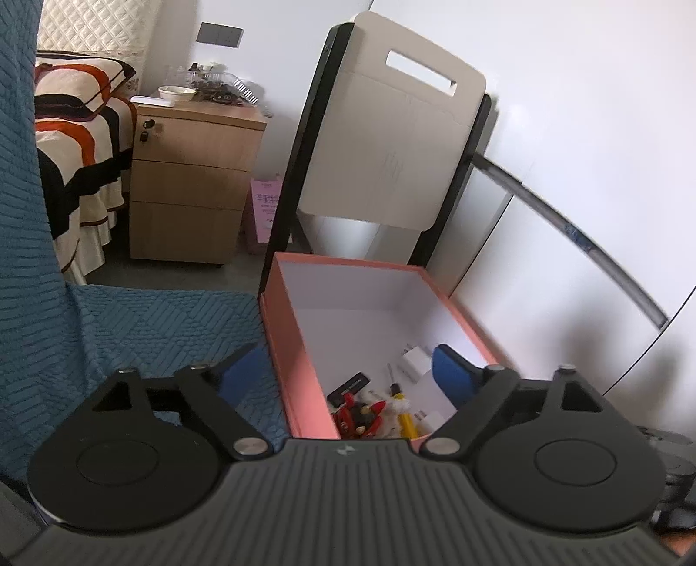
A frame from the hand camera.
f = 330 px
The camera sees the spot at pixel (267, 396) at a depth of 16.3 inches.
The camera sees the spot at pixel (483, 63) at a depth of 22.3 inches.
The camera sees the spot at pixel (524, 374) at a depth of 19.1 inches.
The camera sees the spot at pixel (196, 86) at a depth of 35.2 inches.
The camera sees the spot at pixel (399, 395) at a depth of 18.7 inches.
